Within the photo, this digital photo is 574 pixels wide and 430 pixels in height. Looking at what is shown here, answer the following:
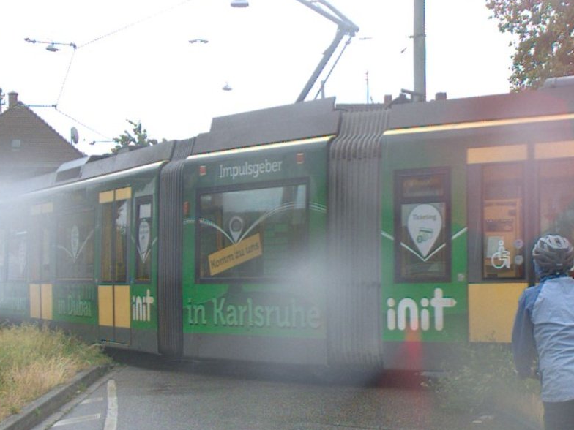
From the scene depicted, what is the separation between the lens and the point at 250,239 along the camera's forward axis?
51.4ft

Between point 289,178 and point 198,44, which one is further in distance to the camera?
point 198,44

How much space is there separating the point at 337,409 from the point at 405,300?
82.8 inches

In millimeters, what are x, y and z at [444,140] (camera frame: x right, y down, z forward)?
(1821, -811, 13639)

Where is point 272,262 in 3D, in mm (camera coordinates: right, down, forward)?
(-185, 582, 15293)

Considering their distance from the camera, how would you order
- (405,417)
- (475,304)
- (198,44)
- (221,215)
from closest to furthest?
(405,417) < (475,304) < (221,215) < (198,44)

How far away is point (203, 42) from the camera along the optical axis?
24.2 metres

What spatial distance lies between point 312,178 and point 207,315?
2.73 metres

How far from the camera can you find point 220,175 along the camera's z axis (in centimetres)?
1617

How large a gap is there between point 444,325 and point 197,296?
4.29 meters

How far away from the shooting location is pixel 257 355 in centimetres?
1549

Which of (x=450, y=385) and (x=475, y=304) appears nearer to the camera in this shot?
(x=450, y=385)

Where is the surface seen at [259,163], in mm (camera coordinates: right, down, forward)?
(-360, -646, 15587)

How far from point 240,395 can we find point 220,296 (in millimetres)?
2538

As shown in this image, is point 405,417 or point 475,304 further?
point 475,304

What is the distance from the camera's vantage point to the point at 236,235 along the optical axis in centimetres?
1581

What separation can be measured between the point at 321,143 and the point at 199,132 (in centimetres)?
296

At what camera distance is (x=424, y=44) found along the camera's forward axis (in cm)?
2651

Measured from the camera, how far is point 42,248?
29.0 feet

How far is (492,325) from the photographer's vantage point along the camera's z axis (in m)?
13.2

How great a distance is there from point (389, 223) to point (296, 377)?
9.21 ft

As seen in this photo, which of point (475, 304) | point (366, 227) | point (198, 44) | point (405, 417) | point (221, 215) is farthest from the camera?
point (198, 44)

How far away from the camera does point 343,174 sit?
14495 mm
